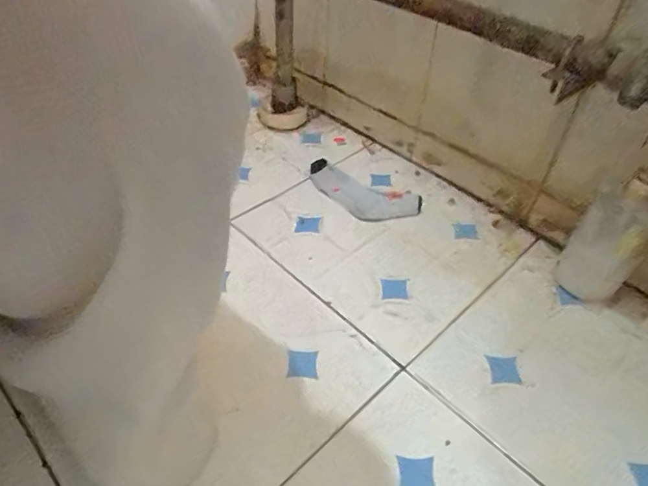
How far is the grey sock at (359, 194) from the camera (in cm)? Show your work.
Endpoints: (309, 170), (419, 213)
Actual size: about 16.6 cm
Size in pixels = sqrt((419 - 309)^2 + (213 - 170)^2) = 118 px
Focal length: about 490 px
Distance = focal length * actual size / size in pixels = 490 * 16.6 / 118 = 68.9 cm
